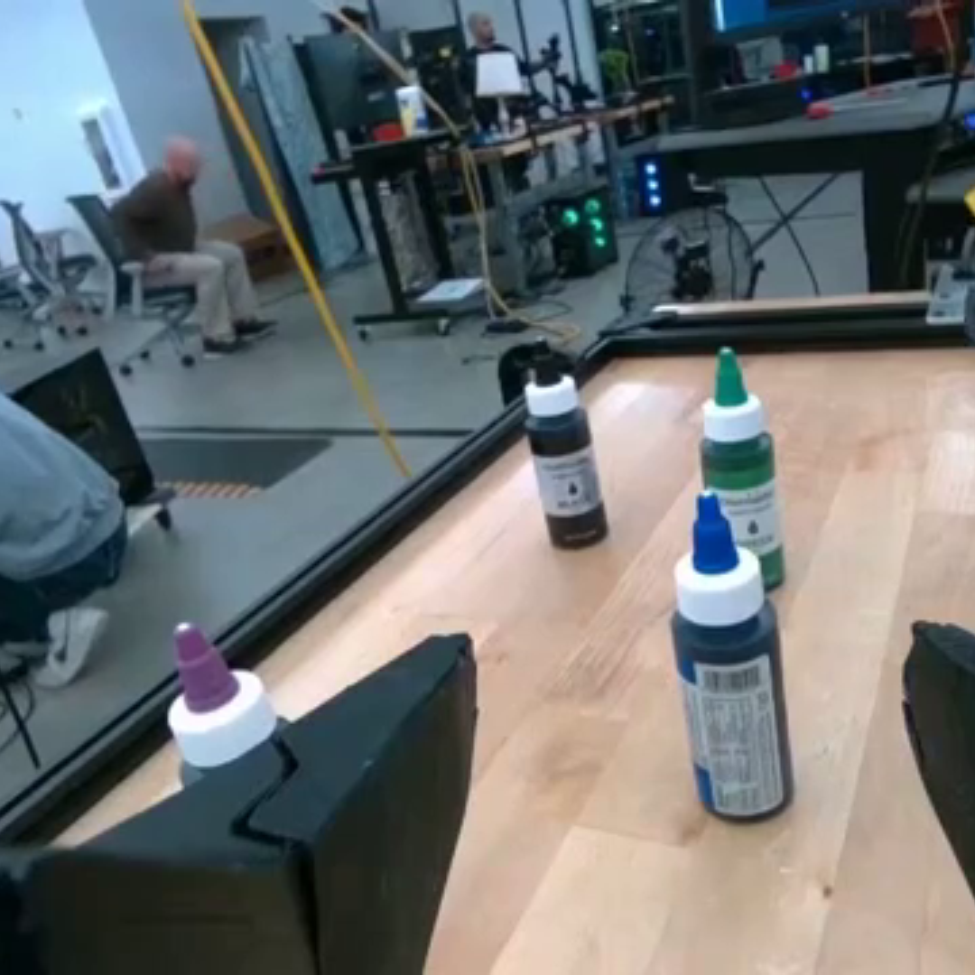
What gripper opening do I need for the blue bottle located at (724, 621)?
3.3 cm

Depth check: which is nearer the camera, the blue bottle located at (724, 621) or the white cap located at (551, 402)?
the blue bottle

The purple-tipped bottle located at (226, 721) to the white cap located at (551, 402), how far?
26.0 cm

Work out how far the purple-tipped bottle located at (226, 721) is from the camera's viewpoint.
25.1 cm

